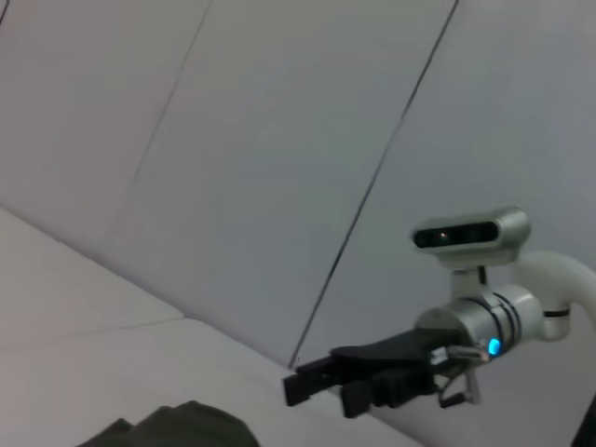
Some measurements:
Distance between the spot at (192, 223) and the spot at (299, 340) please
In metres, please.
Approximately 0.260 m
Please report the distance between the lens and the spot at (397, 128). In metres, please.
Approximately 0.843 m
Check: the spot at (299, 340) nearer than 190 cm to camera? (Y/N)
Y
